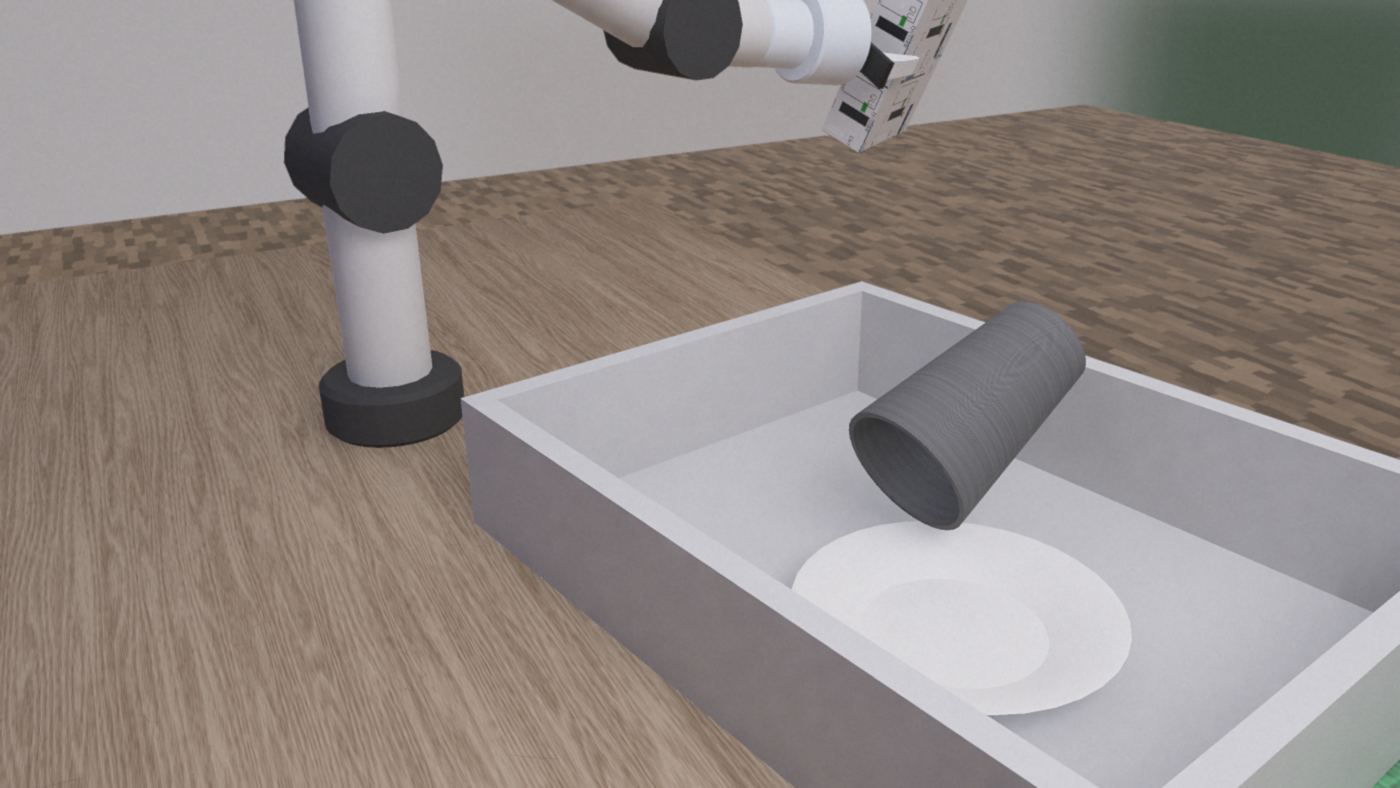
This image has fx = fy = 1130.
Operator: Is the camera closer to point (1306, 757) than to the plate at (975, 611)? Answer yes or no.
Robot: Yes.
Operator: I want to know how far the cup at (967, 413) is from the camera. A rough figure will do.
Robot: 53 centimetres.
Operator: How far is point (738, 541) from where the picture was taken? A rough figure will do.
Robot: 60 centimetres.
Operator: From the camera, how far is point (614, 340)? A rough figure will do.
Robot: 87 centimetres.
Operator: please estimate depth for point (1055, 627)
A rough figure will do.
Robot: 51 centimetres.
